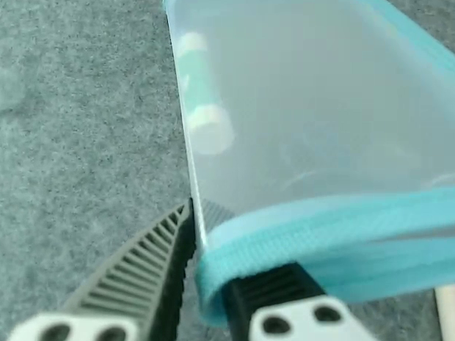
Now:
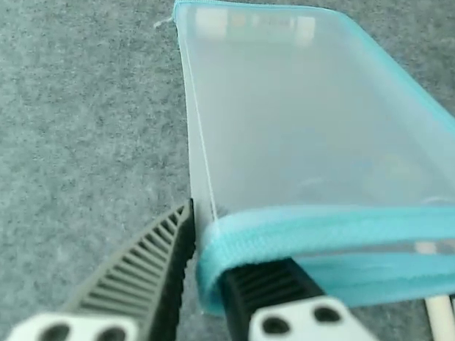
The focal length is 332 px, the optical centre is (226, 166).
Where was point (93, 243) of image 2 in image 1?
[124, 221]
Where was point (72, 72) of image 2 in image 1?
[111, 48]
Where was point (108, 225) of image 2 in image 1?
[139, 205]
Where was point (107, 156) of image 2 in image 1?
[141, 138]
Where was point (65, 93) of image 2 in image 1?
[104, 69]
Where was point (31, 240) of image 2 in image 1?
[66, 212]
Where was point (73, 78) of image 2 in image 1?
[112, 55]
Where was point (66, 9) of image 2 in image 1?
out of view
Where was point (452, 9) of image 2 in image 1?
out of view
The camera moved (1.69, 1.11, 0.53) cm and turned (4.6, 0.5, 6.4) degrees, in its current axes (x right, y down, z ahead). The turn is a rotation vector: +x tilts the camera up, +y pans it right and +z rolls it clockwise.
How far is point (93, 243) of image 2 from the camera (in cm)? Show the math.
Same point in image 1: (124, 221)
Lens distortion: small
Corrected for the turn = (124, 221) rotated by (-4.6, -0.5, -6.4) degrees = (127, 260)
Disparity in x = 127 - 93 = 34 px
Pixels from centre = 127 - 226 = -99 px
Depth = (focal length × move right - pixels from centre × move ahead) / disparity = (332 × 1.69 - (-99) × 0.53) / 34 = (561.08 - (-52.47)) / 34 = 613.55 / 34 = 18.0 cm
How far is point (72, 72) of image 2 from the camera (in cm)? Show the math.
Same point in image 1: (111, 48)
Lens distortion: small
Corrected for the turn = (111, 48) rotated by (-4.6, -0.5, -6.4) degrees = (100, 90)
Disparity in x = 100 - 72 = 28 px
Pixels from centre = 100 - 226 = -126 px
Depth = (focal length × move right - pixels from centre × move ahead) / disparity = (332 × 1.69 - (-126) × 0.53) / 28 = (561.08 - (-66.78)) / 28 = 627.86 / 28 = 22.4 cm
